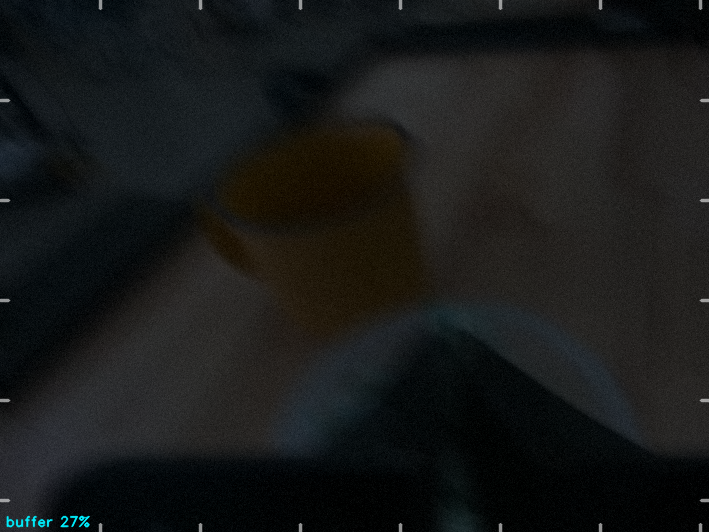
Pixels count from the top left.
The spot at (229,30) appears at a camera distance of 4.28m.
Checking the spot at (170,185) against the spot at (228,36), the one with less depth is the spot at (170,185).
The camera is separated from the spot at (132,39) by 4.13m.
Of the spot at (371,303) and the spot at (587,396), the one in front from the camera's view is the spot at (587,396).
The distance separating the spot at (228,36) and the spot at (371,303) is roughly 4.60m.
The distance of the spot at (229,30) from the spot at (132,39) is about 0.78m.
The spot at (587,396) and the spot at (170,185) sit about 2.54m from each other.
